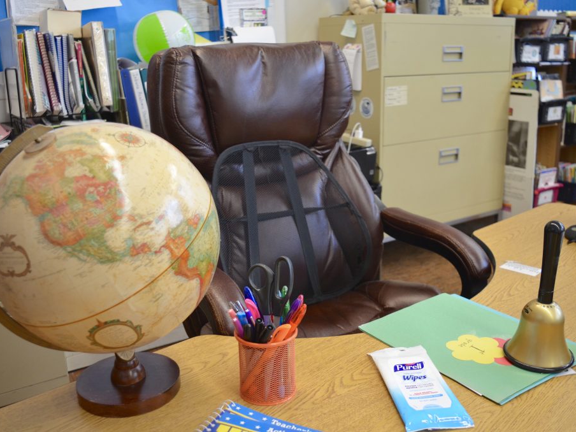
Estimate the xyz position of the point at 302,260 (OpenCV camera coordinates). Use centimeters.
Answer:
(4, 13, 161)

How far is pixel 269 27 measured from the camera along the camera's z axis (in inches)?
104

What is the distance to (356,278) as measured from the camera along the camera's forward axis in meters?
1.68

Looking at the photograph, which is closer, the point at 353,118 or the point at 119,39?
the point at 119,39

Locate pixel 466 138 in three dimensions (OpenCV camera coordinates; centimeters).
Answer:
(100, -43, 316)

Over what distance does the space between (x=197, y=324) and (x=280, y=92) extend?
68cm

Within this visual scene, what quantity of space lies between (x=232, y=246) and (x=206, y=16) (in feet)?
4.94

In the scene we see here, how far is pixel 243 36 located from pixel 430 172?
4.06ft

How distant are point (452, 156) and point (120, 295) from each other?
2702 millimetres

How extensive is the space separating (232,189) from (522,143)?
234cm

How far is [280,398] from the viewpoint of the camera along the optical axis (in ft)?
2.78

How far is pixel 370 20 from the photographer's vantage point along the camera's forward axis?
107 inches

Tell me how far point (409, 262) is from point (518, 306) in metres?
2.10

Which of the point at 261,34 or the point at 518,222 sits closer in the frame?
the point at 518,222

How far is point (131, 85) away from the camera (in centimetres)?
218

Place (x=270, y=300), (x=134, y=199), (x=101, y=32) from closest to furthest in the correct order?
(x=134, y=199), (x=270, y=300), (x=101, y=32)

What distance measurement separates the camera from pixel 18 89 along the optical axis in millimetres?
2066

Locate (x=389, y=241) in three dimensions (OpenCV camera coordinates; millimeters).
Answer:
(590, 146, 3270)

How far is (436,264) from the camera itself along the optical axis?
3174mm

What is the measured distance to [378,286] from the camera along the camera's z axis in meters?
1.65

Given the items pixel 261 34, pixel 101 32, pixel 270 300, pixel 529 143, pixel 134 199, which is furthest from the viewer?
pixel 529 143

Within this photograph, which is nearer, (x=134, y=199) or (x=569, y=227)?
(x=134, y=199)

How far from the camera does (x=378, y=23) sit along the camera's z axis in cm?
268
